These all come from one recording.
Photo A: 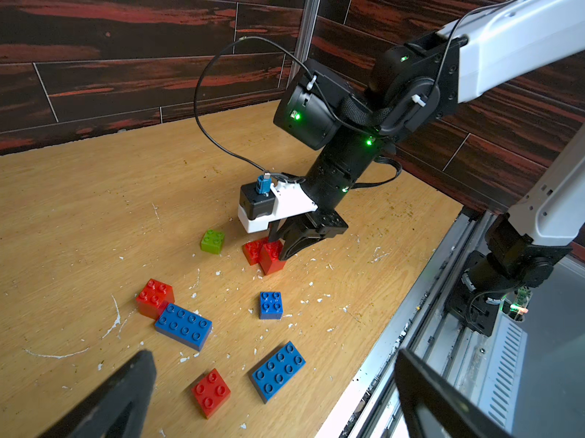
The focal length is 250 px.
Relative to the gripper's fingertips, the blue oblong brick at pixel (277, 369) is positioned 1 cm right, 20 cm down and 13 cm forward.
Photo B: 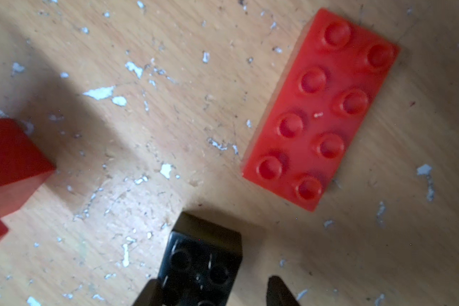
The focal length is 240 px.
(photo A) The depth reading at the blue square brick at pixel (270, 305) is 35 cm.
